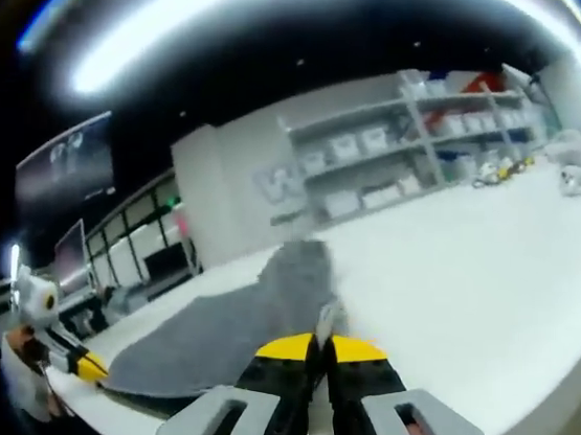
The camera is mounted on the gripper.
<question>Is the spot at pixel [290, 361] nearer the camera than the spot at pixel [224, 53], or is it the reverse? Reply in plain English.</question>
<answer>The spot at pixel [290, 361] is closer to the camera.</answer>
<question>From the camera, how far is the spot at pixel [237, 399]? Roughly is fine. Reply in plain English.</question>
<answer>Close to 5 cm.</answer>
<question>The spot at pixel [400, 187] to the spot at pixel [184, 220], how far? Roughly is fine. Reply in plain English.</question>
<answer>It's about 288 cm.</answer>
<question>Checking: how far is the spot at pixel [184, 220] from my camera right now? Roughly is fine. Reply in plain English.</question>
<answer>About 289 cm from the camera.</answer>
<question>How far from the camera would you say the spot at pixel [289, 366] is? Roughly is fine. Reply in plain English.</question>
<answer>The depth is 7 cm.</answer>
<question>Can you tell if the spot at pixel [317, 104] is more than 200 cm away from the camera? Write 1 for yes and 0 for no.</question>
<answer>1</answer>
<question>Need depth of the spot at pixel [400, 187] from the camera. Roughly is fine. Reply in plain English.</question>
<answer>Maybe 246 cm.</answer>
